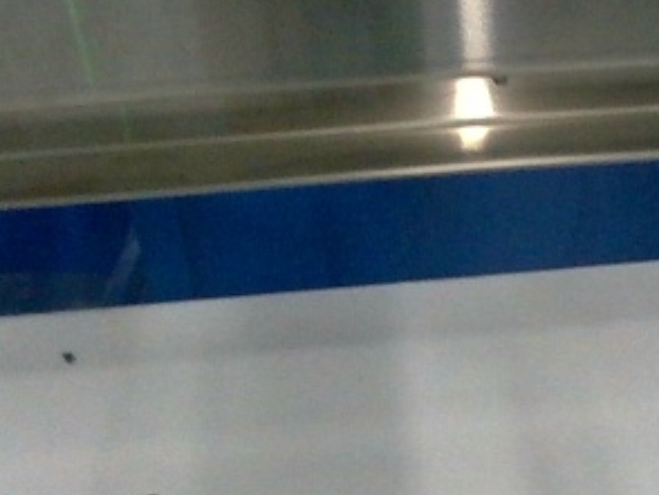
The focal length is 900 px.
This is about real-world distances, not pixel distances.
**Please compute the straight-line distance between pixel (283, 431) and pixel (180, 395). Roughly is fine. Write numbers in words.**
four centimetres

**Which of the two, pixel (579, 88) or pixel (34, 339), is further from the camera?**
pixel (34, 339)

**So how far away from us is pixel (283, 431) in this picture? Roughly is fine. Write numbers in words.**
thirty-two centimetres

**Estimate how far from the lens pixel (579, 310) is. Roughly is fine. Write numbers in words.**
thirty-four centimetres

**How far from pixel (579, 88) is pixel (579, 310)? Roughly is fine. Write numbers in words.**
ten centimetres

**Find the distance between pixel (180, 395) and the camera. Roughly is fine. Write numbers in words.**
thirty-four centimetres

**Is the camera more than 20 centimetres away from pixel (359, 484)? Reply YES or NO.**
YES

